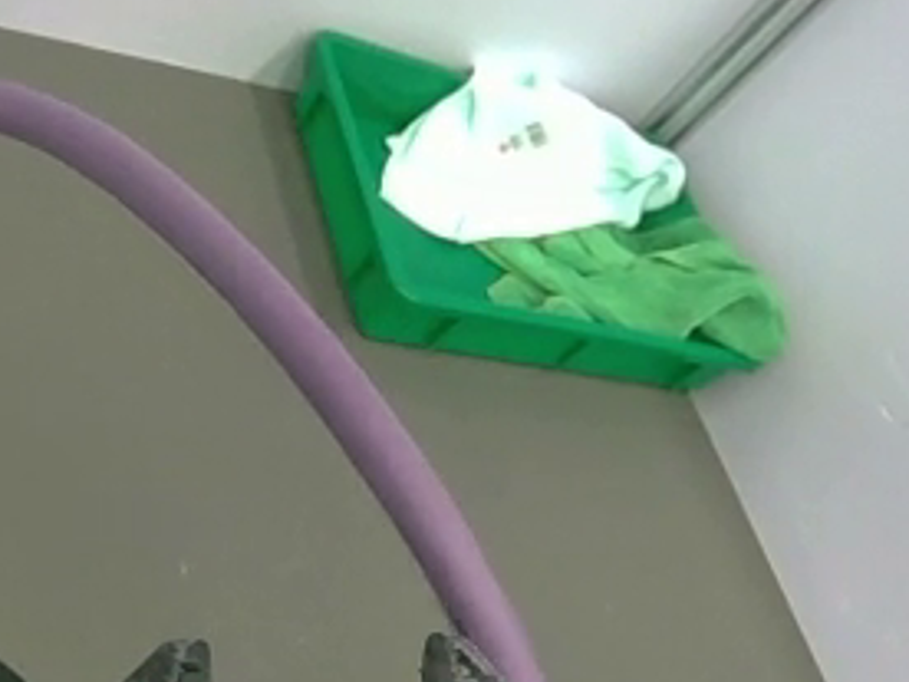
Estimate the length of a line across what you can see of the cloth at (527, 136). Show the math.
Real size ≈ 12.9 cm
Edge pixels: (521, 73), (537, 234)
Size in pixels = √((537 - 521)² + (234 - 73)²) = 162 px
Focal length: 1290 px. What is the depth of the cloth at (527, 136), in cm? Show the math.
Distance = focal length × real size / size in pixels = 1290 × 12.9 / 162 = 102.7 cm
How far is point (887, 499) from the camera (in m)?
0.979
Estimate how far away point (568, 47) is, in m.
1.035
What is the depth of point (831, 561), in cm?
101.7
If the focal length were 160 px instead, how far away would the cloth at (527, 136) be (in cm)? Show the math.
Distance = focal length × real size / size in pixels = 160 × 12.9 / 162 = 12.7 cm
